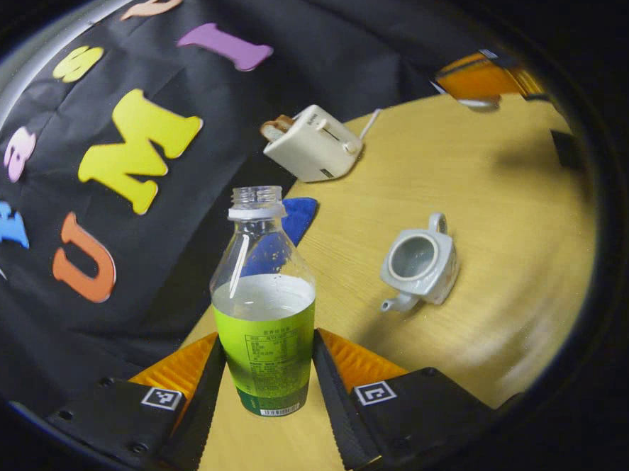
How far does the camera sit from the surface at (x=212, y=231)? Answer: 563 mm
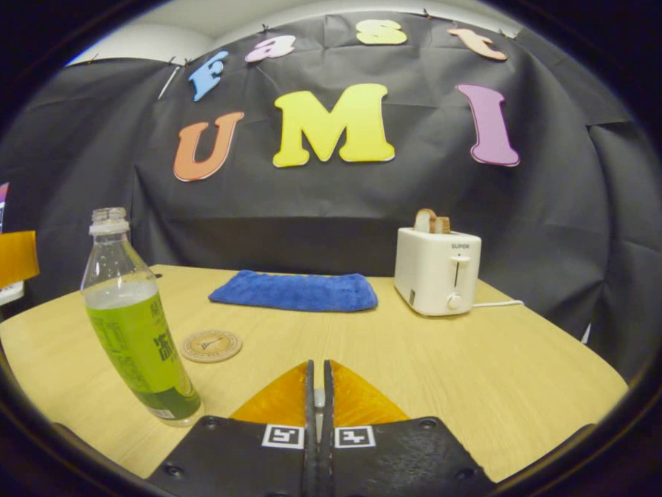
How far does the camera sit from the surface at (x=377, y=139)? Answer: 578 mm
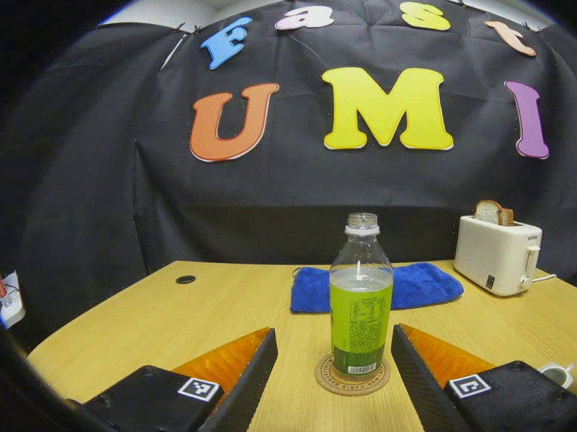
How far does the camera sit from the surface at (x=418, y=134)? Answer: 478 mm
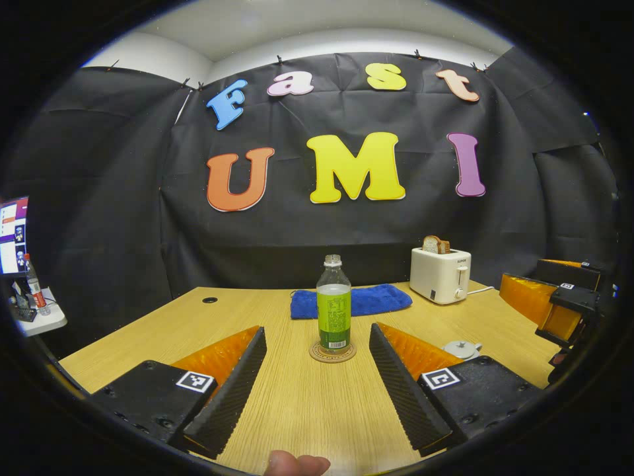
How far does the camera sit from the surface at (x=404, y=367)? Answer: 83 mm
